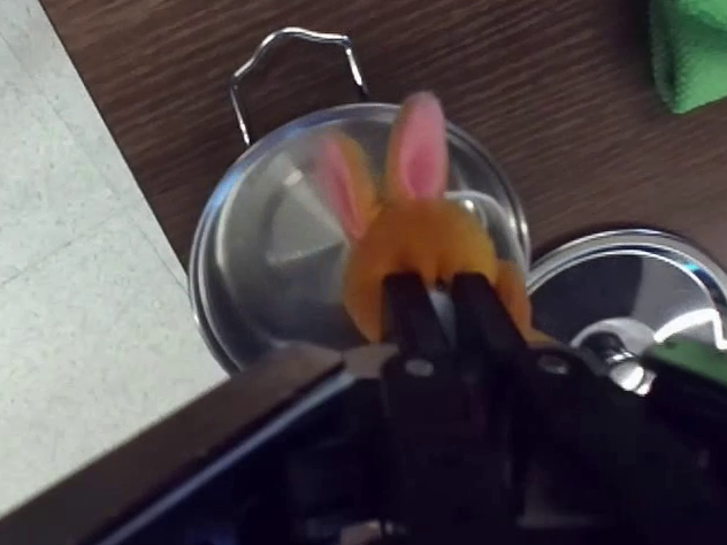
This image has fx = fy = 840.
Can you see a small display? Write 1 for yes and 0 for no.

0

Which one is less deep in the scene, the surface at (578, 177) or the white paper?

not in frame

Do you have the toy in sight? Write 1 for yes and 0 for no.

1

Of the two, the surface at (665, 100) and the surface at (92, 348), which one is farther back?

the surface at (92, 348)

